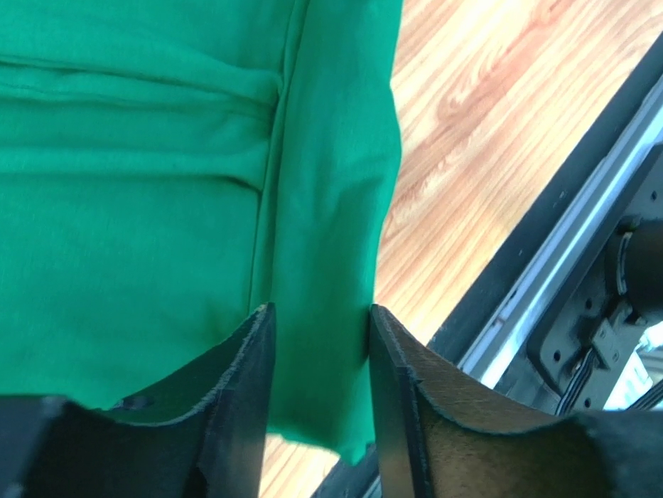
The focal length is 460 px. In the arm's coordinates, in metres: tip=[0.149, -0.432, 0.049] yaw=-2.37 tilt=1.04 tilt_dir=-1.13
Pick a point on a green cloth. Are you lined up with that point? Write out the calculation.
Green cloth: at (133, 150)
Going straight down, the gripper lands at: (307, 318)
Offset right in the picture: about -0.055 m
Offset up in the picture: about 0.057 m
Picture right, in the arm's axes = (cos(yaw), sin(yaw)) = (cos(-2.37), sin(-2.37)) = (-0.717, -0.697)
Picture up, in the arm's axes = (-sin(yaw), cos(yaw)) = (0.697, -0.717)
Move = offset right * picture right + offset up * picture up = -0.055 * (-0.717, -0.697) + 0.057 * (0.697, -0.717) = (0.079, -0.003) m
Goal = tip + move = (0.149, -0.432) + (0.079, -0.003) = (0.228, -0.435) m
Distance to move = sqrt(0.079^2 + (-0.003)^2) = 0.079 m
Lined up (within 0.02 m)? 0.079 >= 0.02, so no
